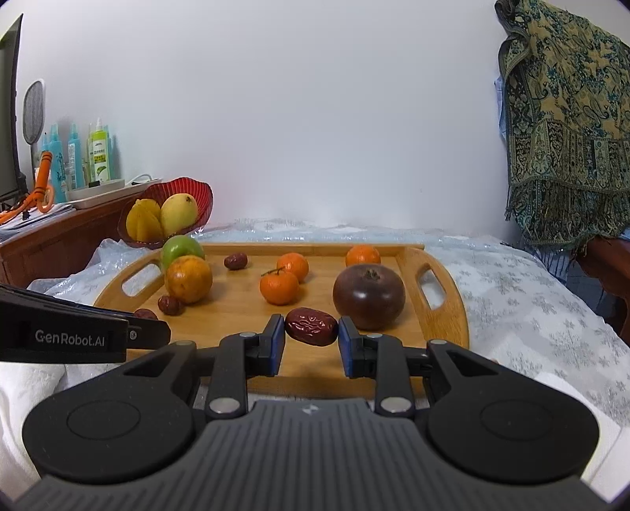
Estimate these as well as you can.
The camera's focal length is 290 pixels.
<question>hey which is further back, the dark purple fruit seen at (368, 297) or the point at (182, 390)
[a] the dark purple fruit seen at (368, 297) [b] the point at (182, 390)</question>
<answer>a</answer>
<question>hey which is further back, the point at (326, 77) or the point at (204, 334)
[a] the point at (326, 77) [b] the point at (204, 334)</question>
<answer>a</answer>
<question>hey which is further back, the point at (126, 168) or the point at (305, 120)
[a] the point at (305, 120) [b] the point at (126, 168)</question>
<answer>b</answer>
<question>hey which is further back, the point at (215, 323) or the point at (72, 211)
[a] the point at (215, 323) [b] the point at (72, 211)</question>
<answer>b</answer>
